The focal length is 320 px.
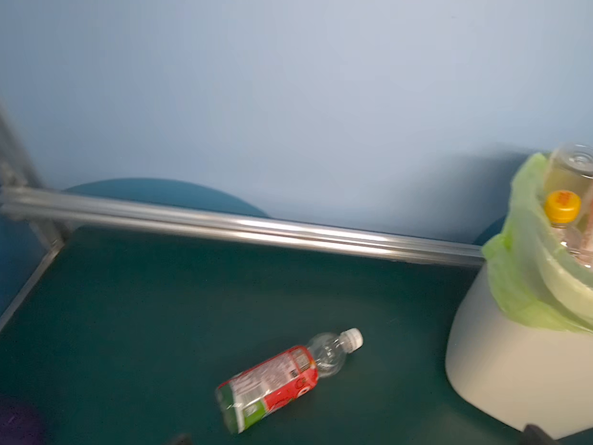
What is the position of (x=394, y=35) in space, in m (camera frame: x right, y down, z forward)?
(0.118, -0.203, 0.380)

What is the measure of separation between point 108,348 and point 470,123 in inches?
23.08

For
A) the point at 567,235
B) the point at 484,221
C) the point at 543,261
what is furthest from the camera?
the point at 484,221

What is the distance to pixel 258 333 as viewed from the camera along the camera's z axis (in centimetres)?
50.3

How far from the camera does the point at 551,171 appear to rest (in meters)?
0.31

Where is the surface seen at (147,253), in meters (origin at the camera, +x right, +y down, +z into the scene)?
(-0.246, 0.053, 0.600)

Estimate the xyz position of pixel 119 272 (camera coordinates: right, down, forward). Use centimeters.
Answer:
(-27.5, 7.8, 57.1)

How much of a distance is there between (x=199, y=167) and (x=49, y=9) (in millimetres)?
209

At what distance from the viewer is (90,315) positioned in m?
0.52

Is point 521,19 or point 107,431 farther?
point 107,431

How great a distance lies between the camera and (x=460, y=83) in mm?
403

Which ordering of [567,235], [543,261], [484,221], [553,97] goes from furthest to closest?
[484,221] > [553,97] > [567,235] > [543,261]

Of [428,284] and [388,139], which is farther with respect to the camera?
[428,284]

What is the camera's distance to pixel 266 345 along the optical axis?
19.28 inches

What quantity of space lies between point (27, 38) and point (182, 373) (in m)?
0.41

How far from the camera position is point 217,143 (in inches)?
19.67

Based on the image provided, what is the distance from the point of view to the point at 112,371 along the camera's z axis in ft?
1.52

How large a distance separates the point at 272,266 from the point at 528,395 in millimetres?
431

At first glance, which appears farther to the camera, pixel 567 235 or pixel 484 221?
pixel 484 221

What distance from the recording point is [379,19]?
372 millimetres

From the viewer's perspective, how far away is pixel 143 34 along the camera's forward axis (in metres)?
0.42

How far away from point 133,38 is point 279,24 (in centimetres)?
16.7

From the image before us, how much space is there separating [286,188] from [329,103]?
0.15m
